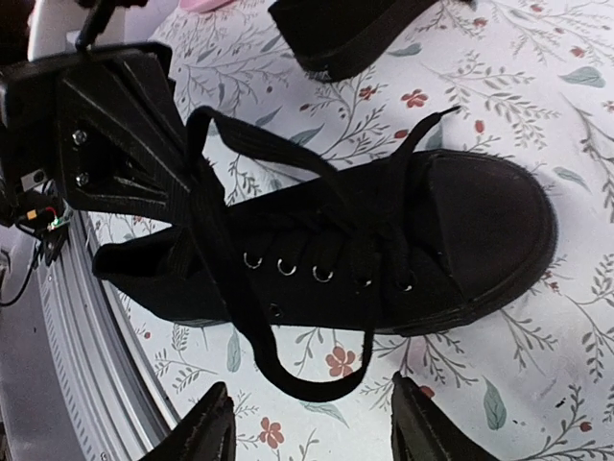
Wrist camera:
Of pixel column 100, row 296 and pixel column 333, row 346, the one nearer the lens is pixel column 333, row 346.
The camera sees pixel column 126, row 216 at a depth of 31.0 centimetres.
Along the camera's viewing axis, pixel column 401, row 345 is 15.4 centimetres out.
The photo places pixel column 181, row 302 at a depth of 17.3 centimetres.
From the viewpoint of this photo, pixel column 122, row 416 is 22.6 centimetres away.
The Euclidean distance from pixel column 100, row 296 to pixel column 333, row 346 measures 26.4 centimetres.
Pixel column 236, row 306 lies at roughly 10.1 centimetres from the camera.
